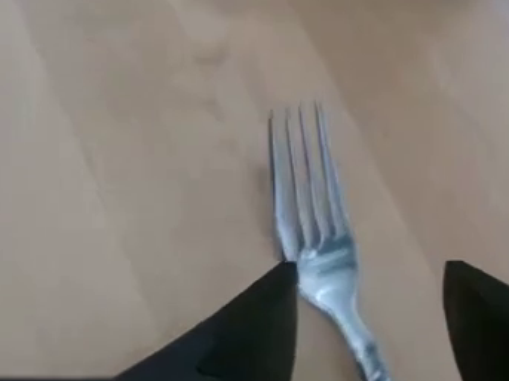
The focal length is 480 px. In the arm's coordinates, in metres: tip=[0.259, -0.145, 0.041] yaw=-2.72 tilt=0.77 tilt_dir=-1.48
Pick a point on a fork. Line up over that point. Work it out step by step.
Fork: at (324, 267)
Where the gripper would land: (307, 307)
Offset right in the image: about 0.005 m
Offset up in the image: about 0.013 m
Image right, in the arm's axes = (cos(yaw), sin(yaw)) = (cos(-2.72), sin(-2.72)) = (-0.912, -0.409)
Image up, in the arm's axes = (-sin(yaw), cos(yaw)) = (0.409, -0.912)
Move = offset right * image right + offset up * image up = 0.005 * (-0.912, -0.409) + 0.013 * (0.409, -0.912) = (0.001, -0.014) m
Goal = tip + move = (0.259, -0.145) + (0.001, -0.014) = (0.260, -0.159) m
Distance to move = sqrt(0.001^2 + (-0.014)^2) = 0.014 m
Lined up before the move (within 0.02 m)? 0.014 < 0.02, so yes
